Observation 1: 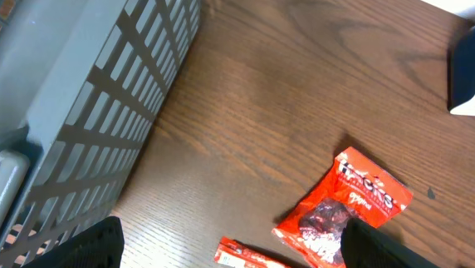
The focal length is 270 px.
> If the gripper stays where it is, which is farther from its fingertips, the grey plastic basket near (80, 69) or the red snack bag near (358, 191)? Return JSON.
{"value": "red snack bag"}
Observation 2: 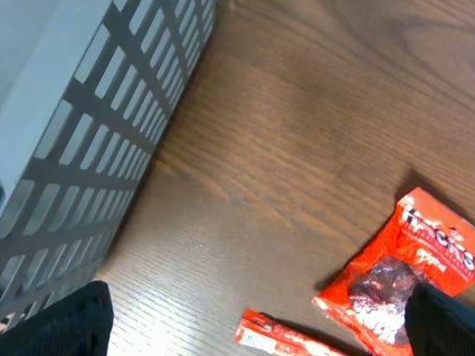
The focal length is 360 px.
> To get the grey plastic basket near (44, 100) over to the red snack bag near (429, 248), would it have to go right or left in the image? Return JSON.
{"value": "right"}
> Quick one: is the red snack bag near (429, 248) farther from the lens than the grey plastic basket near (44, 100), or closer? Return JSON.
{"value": "farther"}
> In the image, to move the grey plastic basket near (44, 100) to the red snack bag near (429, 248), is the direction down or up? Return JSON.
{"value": "down"}
